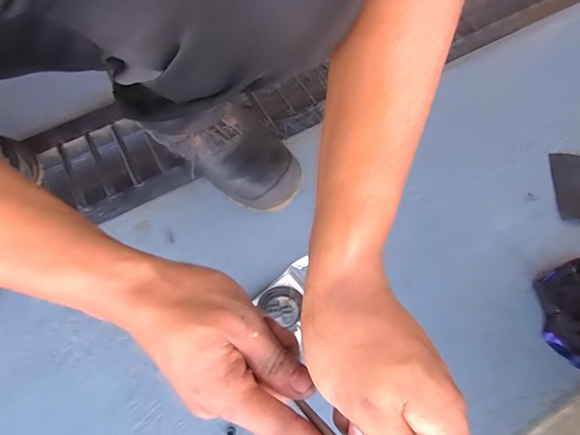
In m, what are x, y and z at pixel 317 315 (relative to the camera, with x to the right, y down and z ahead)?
(0.014, 0.050, 0.200)

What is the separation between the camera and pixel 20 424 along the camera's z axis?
492 mm

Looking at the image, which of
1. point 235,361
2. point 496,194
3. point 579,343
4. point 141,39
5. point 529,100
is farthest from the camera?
point 529,100

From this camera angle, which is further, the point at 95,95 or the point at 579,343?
the point at 95,95

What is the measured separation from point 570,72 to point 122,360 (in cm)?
95.3

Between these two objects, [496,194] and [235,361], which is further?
[496,194]

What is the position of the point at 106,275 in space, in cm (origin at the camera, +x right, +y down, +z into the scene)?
(-10.9, 3.4, 23.9)

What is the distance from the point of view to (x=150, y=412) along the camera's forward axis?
0.48 meters

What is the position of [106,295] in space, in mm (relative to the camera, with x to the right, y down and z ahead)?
(-109, 47, 239)

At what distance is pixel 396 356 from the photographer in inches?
7.14

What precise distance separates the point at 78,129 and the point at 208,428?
1.582 ft

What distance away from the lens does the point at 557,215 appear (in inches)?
21.53

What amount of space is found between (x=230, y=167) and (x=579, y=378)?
0.52m

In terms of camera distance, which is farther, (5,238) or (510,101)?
(510,101)

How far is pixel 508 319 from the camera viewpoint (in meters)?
0.54

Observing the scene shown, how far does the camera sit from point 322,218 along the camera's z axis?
216mm

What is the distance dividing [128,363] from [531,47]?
96.5cm

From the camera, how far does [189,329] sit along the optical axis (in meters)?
0.23

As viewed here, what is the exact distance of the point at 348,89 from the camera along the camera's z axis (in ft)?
0.76

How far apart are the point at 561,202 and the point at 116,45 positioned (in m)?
0.62

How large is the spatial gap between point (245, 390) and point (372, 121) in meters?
0.17

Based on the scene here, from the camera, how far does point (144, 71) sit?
8.68 inches

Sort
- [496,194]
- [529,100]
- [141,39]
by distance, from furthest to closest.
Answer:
[529,100] > [496,194] > [141,39]
